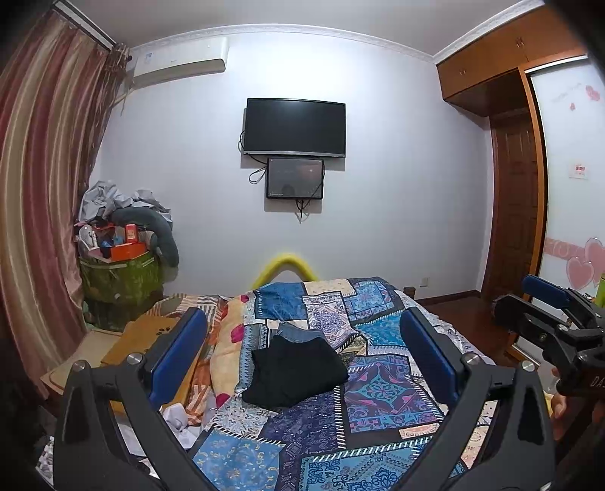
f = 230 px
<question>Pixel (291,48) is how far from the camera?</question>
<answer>1.40 m.</answer>
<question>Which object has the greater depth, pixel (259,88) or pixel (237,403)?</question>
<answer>Pixel (259,88).</answer>
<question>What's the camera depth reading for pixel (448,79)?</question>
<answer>1.46 m.</answer>
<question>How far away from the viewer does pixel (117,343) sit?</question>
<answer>0.56 m.</answer>
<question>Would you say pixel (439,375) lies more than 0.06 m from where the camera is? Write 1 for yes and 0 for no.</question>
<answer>1</answer>
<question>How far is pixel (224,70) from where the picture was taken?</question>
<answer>1.38 m.</answer>
